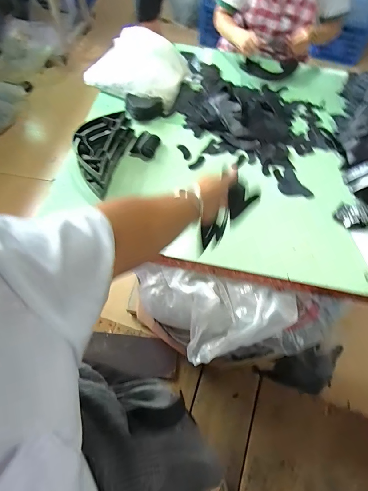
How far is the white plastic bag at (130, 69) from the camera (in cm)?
117.3
